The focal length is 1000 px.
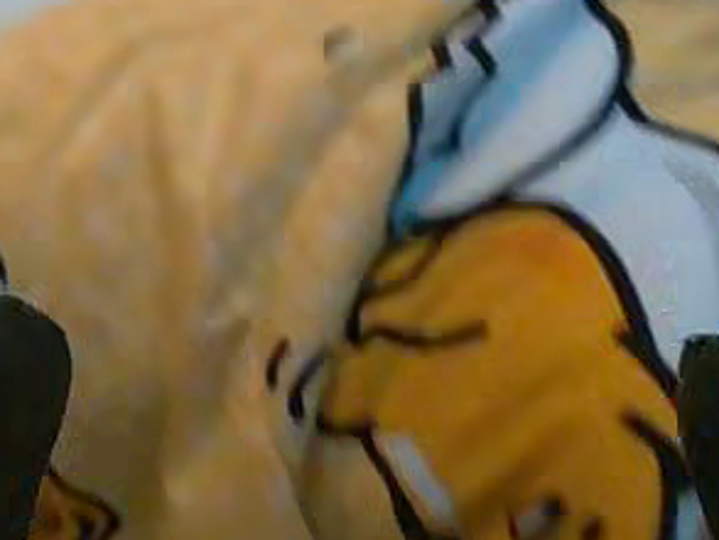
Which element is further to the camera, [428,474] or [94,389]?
[94,389]

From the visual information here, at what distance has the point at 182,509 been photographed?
0.378 meters

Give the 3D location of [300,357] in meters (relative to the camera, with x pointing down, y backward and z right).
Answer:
(0.030, -0.344, -0.021)

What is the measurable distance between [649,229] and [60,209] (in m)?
0.227

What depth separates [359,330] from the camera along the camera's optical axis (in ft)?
1.131

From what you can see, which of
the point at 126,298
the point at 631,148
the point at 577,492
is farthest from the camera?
the point at 126,298

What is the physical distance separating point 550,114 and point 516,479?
4.86 inches

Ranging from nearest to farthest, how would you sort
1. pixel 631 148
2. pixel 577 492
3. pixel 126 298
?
pixel 577 492
pixel 631 148
pixel 126 298

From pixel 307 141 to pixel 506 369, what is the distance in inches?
4.31

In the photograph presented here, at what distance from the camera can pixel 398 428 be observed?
334 mm

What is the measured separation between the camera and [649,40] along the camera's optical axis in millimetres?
360

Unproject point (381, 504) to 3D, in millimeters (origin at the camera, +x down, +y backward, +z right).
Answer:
(79, -340, 7)

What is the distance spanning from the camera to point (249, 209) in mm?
357

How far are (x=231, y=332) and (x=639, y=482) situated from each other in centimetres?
14.7

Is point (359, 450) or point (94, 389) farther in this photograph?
point (94, 389)

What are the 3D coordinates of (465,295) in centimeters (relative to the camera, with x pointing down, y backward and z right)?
(0.9, -32.8, 3.4)

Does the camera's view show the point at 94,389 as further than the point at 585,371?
Yes

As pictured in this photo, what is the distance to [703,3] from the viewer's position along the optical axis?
0.374m

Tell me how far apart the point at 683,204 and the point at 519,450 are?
0.297 feet

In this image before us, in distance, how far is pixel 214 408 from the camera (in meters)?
0.360

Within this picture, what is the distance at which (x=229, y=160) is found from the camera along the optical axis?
1.205ft

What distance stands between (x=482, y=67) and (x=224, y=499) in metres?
0.179

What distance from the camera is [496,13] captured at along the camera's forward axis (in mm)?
369
